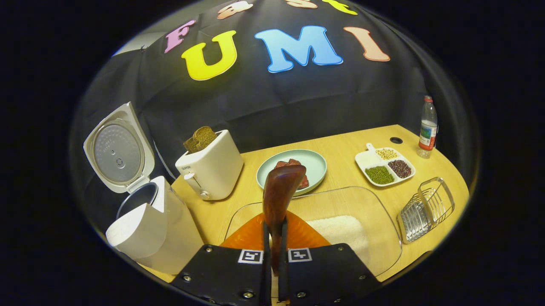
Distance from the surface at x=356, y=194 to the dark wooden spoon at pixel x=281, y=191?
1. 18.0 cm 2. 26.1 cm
2
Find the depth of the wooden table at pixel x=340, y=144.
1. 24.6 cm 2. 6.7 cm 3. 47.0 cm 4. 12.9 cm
3
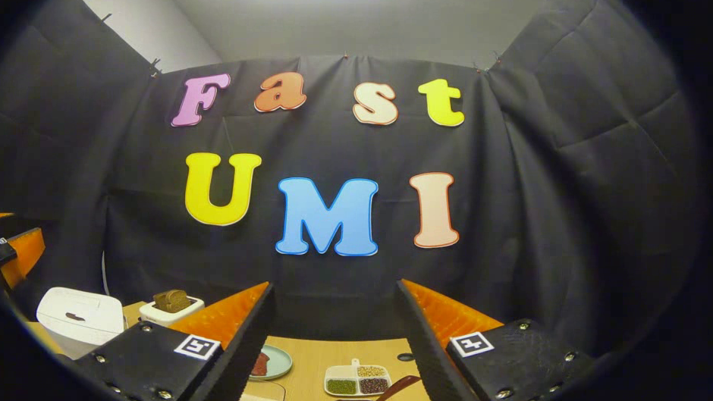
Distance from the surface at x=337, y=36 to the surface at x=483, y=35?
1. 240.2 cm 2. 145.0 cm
2
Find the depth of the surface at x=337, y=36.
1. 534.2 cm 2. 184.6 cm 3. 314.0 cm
2
